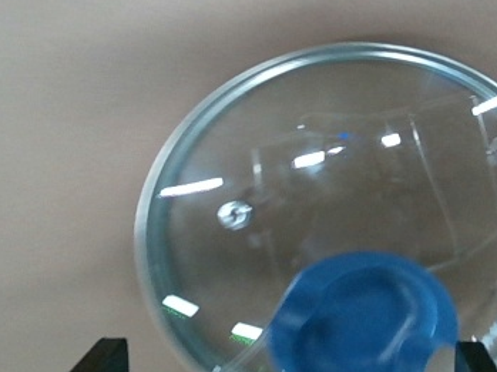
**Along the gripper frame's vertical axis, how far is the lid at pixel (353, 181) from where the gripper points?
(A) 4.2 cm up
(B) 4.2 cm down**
A

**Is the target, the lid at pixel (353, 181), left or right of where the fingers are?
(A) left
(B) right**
B

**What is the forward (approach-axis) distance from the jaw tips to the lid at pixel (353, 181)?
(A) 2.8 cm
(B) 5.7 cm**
B

